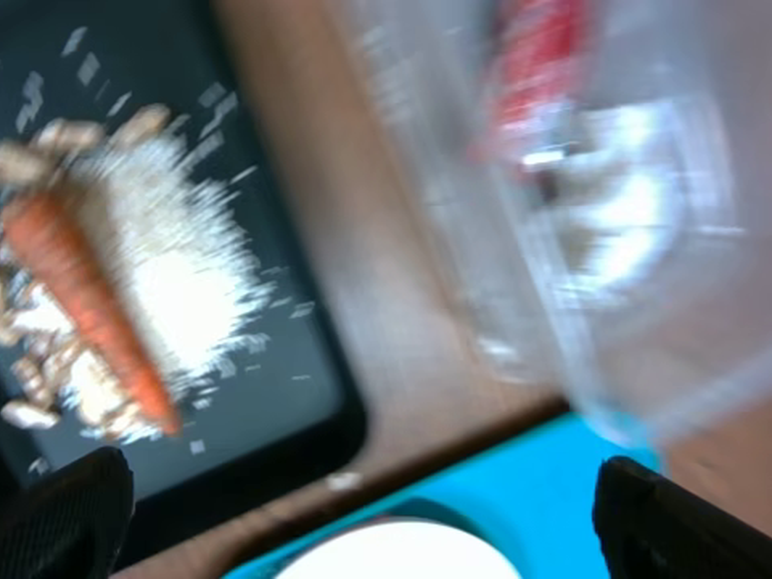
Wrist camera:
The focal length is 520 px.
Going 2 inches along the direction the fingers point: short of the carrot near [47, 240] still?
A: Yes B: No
A
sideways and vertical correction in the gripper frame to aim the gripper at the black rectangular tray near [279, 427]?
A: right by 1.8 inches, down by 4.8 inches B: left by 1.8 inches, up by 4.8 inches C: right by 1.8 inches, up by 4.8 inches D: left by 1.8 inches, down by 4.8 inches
D
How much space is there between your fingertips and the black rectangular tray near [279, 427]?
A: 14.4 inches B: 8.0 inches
B
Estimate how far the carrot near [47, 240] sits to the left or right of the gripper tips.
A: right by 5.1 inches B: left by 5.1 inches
B
